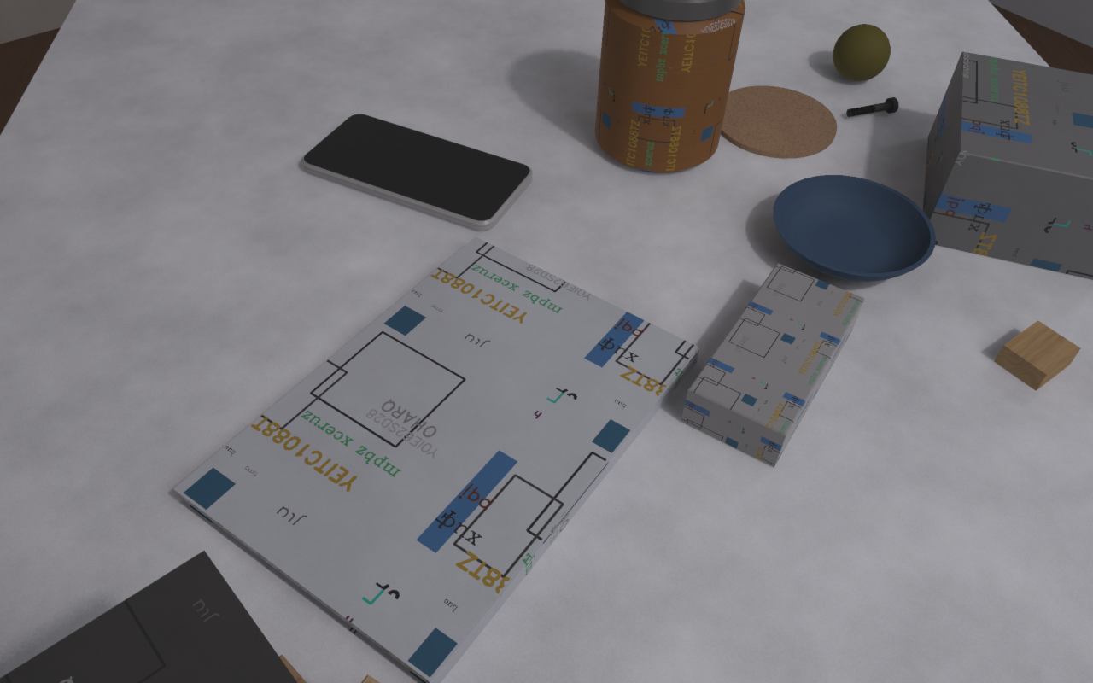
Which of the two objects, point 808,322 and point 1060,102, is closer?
point 808,322

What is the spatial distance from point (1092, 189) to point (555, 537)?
37.2 centimetres

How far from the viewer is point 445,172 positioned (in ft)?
1.965

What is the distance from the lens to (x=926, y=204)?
591mm

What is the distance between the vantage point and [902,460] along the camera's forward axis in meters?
0.456

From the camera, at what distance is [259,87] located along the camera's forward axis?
26.75 inches

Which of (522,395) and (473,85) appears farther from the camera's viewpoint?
(473,85)

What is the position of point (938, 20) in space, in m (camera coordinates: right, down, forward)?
(0.345, -0.282, 0.785)

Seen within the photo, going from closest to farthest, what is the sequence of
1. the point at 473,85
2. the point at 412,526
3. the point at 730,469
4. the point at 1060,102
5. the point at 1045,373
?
the point at 412,526 → the point at 730,469 → the point at 1045,373 → the point at 1060,102 → the point at 473,85

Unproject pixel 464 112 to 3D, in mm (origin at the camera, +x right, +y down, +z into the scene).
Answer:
(-61, -171, 664)

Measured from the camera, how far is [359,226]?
57.0 centimetres

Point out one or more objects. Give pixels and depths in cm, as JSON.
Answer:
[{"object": "box", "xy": [772, 364], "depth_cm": 46.2}, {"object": "coaster", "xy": [777, 122], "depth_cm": 65.9}]

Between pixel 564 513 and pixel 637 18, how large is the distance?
12.16 inches

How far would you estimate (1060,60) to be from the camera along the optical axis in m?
2.599

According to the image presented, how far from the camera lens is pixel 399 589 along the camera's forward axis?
0.386m

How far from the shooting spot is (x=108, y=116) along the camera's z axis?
647mm

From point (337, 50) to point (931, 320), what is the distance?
49.4cm

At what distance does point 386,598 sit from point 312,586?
33 millimetres
